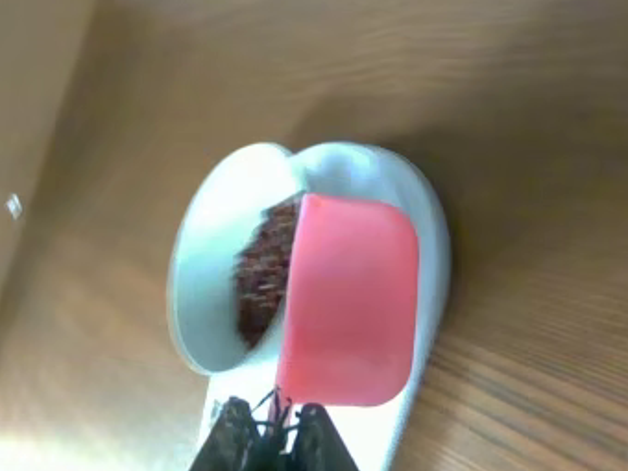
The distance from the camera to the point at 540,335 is 26.5 cm.
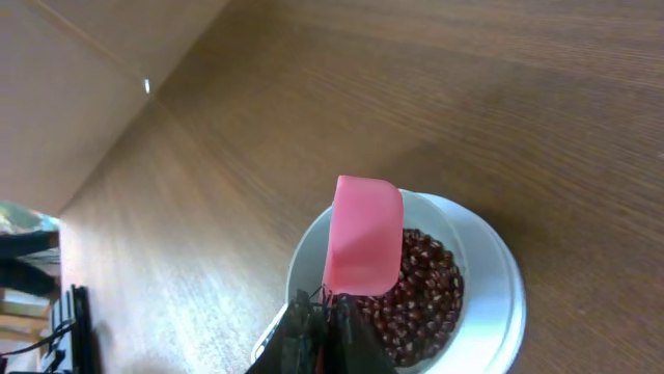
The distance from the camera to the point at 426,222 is 22.7 cm.
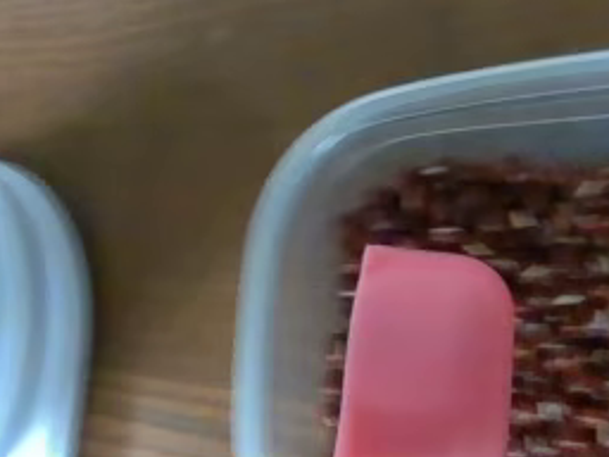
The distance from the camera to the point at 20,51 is 38.4 cm.
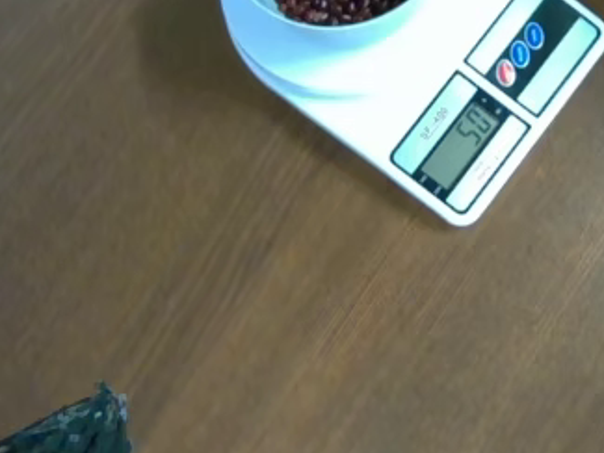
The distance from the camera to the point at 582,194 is 33.7 cm.
